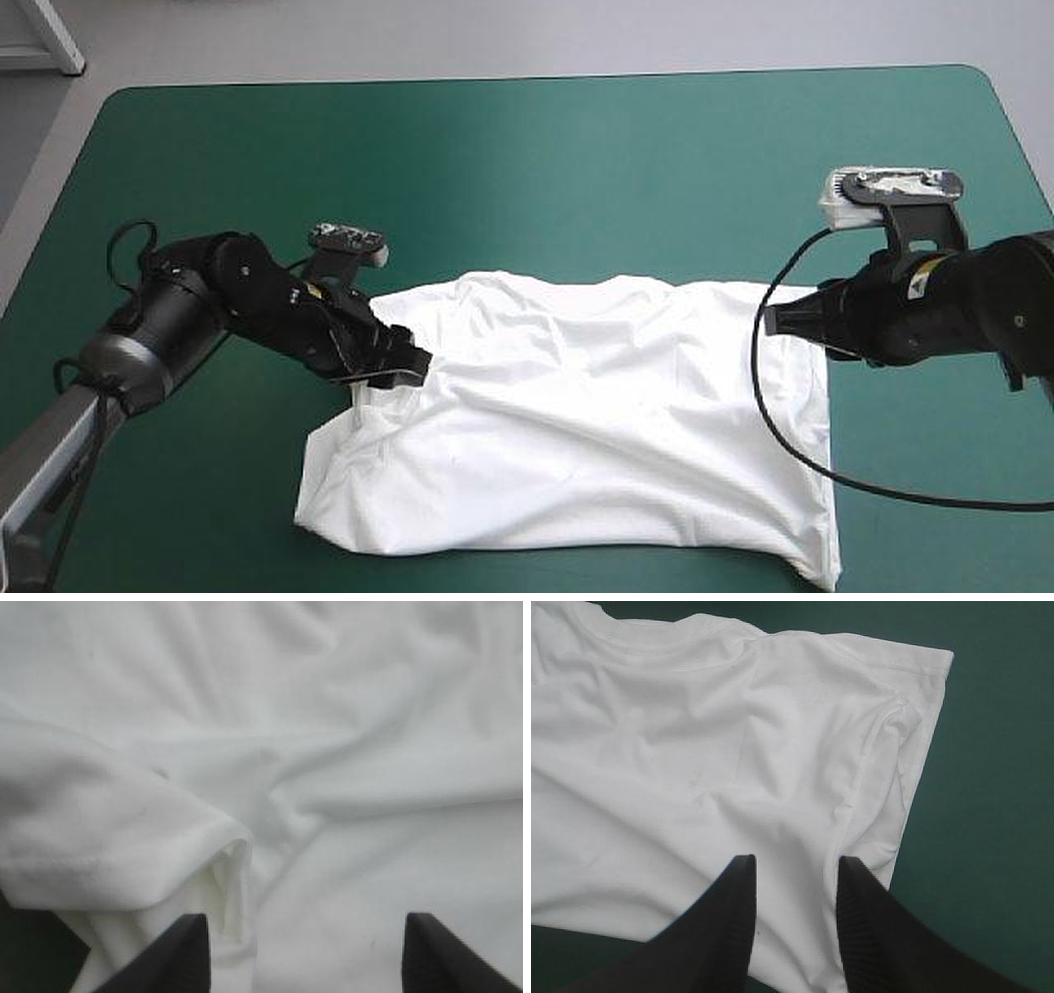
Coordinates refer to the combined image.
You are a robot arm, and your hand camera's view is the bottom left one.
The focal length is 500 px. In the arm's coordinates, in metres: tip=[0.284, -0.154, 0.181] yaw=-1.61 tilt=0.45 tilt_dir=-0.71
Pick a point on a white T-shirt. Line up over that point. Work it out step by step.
White T-shirt: pixel (390, 752)
Going straight down, the gripper lands at: (241, 886)
Offset right in the picture ≈ 0.074 m
Offset up in the picture ≈ 0.060 m
Picture right, in the arm's axes = (cos(yaw), sin(yaw)) = (cos(-1.61), sin(-1.61)) = (-0.039, -0.999)
Picture up, in the arm's axes = (-sin(yaw), cos(yaw)) = (0.999, -0.039)
Move = offset right × picture right + offset up × picture up = 0.074 × (-0.039, -0.999) + 0.060 × (0.999, -0.039) = (0.057, -0.076) m
Target = tip + move = (0.284, -0.154) + (0.057, -0.076) = (0.341, -0.230) m
Length of the move = √(0.057² + (-0.076)²) = 0.095 m
Already lined up (within 0.02 m)? 0.095 ≥ 0.02, so no
